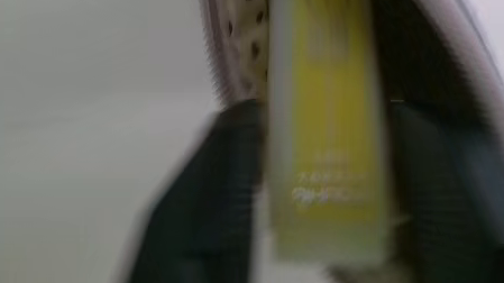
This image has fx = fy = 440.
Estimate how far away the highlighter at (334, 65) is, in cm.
9.4
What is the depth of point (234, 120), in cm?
8.7
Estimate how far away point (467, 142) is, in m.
0.072
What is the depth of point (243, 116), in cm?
8.8
